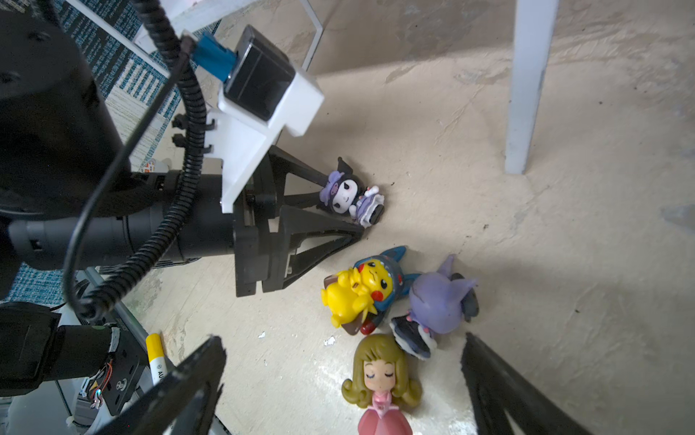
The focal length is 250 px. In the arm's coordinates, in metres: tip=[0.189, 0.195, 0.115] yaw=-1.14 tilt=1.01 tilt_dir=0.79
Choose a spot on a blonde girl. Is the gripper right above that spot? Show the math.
Blonde girl: at (382, 380)
Spot straight below the gripper: (400, 348)
Offset right in the image ≈ -0.012 m
Offset up in the image ≈ -0.017 m
Image right, in the arm's axes = (cos(yaw), sin(yaw)) = (cos(-1.14), sin(-1.14)) = (0.418, -0.909)
Image up, in the arm's axes = (-sin(yaw), cos(yaw)) = (0.909, 0.418)
Move = offset right * image right + offset up * image up = -0.012 * (0.418, -0.909) + (-0.017) * (0.909, 0.418) = (-0.020, 0.004) m
Goal = tip + move = (0.189, 0.195) + (-0.020, 0.004) = (0.169, 0.199) m
Length of the move = sqrt((-0.020)^2 + 0.004^2) = 0.02040 m
Lined up (within 0.02 m)? 0.02040 >= 0.02, so no
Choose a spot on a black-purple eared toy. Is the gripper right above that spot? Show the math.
Black-purple eared toy: at (348, 194)
Spot straight below the gripper: (400, 348)
Offset right in the image ≈ -0.035 m
Offset up in the image ≈ 0.115 m
Image right, in the arm's axes = (cos(yaw), sin(yaw)) = (cos(-1.14), sin(-1.14)) = (0.418, -0.909)
Image up, in the arm's axes = (-sin(yaw), cos(yaw)) = (0.909, 0.418)
Move = offset right * image right + offset up * image up = -0.035 * (0.418, -0.909) + 0.115 * (0.909, 0.418) = (0.090, 0.080) m
Goal = tip + move = (0.189, 0.195) + (0.090, 0.080) = (0.279, 0.275) m
Length of the move = sqrt(0.090^2 + 0.080^2) = 0.120 m
Lined up (within 0.02 m)? 0.120 >= 0.02, so no
